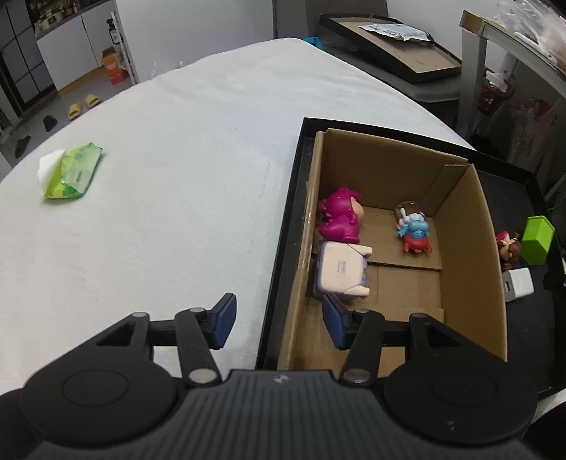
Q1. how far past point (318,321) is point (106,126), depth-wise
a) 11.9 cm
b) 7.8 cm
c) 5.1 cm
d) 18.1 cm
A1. d)

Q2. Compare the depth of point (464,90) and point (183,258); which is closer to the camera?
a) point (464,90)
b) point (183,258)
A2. b)

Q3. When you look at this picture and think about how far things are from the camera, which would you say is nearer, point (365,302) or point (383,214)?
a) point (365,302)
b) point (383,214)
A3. a)

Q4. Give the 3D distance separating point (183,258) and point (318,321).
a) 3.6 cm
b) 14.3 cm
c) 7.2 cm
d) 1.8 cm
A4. b)

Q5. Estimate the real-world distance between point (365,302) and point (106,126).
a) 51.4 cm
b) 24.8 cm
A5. a)

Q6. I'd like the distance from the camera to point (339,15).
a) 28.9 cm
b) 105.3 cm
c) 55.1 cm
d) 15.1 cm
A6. c)

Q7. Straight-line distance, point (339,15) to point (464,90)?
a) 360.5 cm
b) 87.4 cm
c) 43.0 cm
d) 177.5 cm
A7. c)

